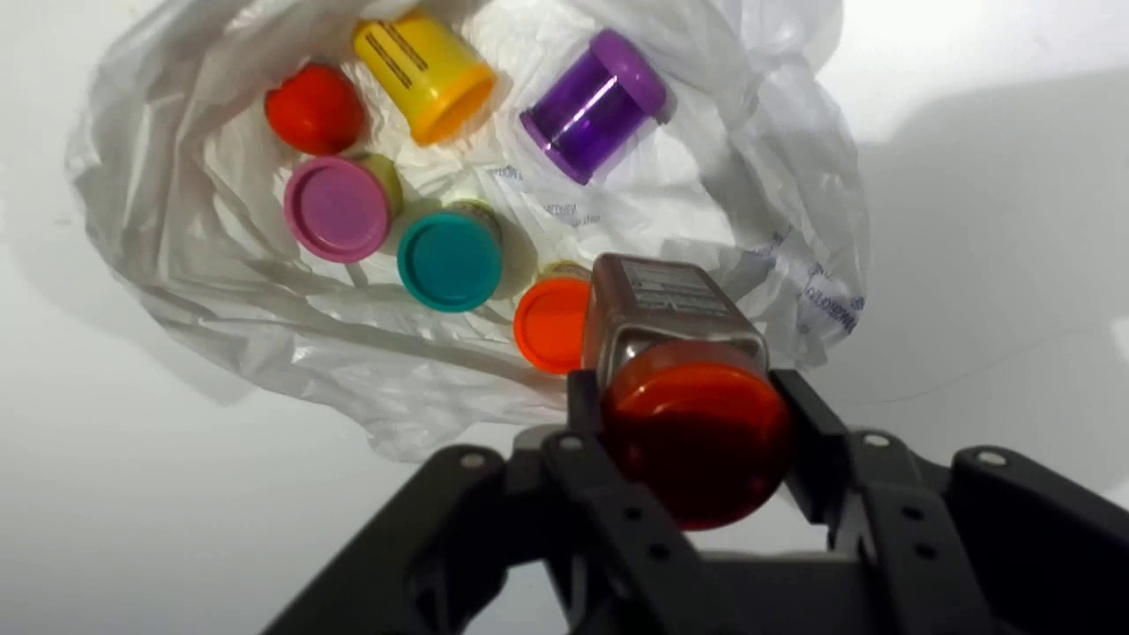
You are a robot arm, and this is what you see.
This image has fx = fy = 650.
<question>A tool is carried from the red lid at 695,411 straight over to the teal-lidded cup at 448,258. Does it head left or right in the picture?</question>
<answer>Left.</answer>
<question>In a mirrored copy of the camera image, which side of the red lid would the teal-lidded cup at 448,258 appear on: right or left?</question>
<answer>Right.</answer>
